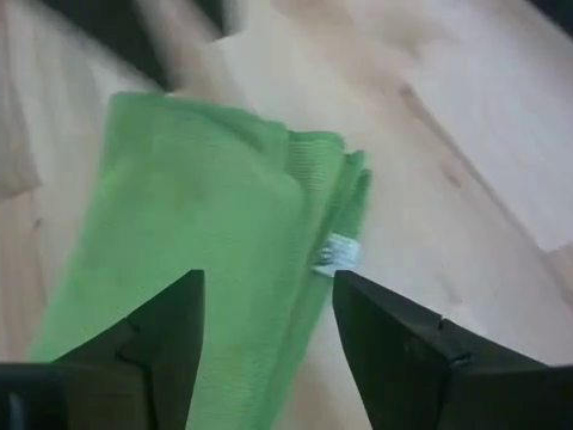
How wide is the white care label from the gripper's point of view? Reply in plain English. I'd estimate 1.8 cm.
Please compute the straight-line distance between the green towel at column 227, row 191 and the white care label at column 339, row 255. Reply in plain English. My estimate is 6.2 cm.
